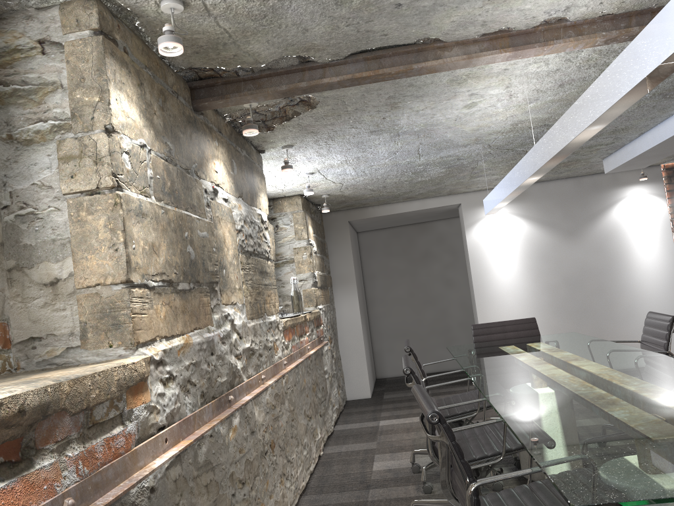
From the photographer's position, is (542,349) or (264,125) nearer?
(264,125)

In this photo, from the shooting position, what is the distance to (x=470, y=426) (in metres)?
2.05

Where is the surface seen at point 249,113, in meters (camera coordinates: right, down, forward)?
(-0.45, -0.72, 3.02)

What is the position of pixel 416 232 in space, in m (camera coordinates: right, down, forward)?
(1.08, -0.27, 7.97)

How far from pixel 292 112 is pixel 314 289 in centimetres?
248

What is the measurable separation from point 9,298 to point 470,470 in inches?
54.2

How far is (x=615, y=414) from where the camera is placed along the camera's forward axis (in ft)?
5.86

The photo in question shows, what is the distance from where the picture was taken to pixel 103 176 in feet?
5.50

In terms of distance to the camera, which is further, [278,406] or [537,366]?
[278,406]

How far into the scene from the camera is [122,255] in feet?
5.50

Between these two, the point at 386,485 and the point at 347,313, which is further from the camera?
the point at 347,313

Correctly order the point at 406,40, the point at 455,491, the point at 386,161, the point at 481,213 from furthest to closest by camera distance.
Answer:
the point at 481,213 > the point at 386,161 > the point at 406,40 > the point at 455,491

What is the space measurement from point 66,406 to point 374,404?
516 cm

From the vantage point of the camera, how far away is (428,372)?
7.84m

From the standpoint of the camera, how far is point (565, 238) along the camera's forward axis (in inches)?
253

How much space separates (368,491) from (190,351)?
6.30 ft

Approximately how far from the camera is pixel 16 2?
5.80ft

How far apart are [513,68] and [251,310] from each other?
176cm

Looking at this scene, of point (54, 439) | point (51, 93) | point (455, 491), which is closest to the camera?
point (54, 439)

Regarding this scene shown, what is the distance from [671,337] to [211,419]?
2537 mm

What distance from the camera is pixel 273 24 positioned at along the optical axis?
206 cm

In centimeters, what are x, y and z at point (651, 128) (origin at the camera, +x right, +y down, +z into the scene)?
(244, -96, 451)

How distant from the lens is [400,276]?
795 centimetres
